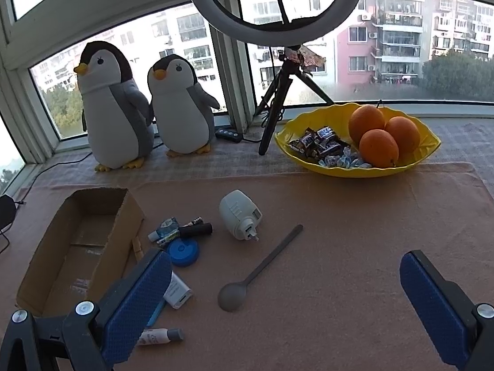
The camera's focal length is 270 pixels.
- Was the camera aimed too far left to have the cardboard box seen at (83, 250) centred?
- No
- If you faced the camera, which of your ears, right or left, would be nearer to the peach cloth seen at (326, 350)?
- Left
